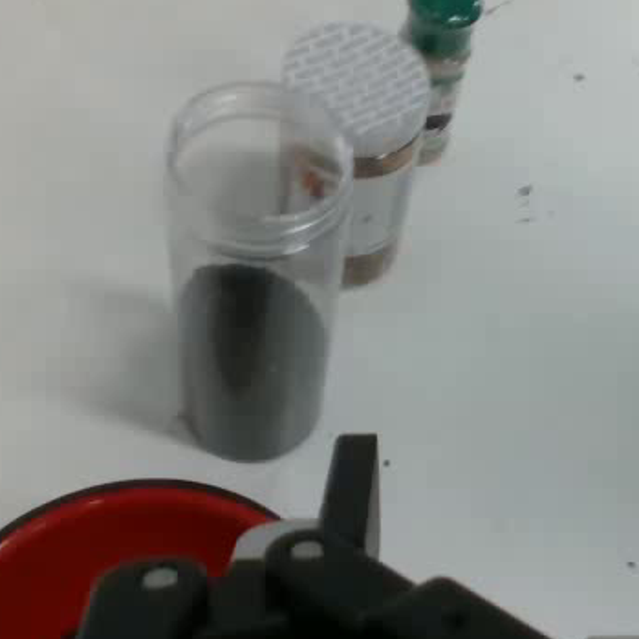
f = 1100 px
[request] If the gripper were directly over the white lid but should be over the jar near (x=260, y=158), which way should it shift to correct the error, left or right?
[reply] Left.
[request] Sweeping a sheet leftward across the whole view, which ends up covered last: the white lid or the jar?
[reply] The jar.
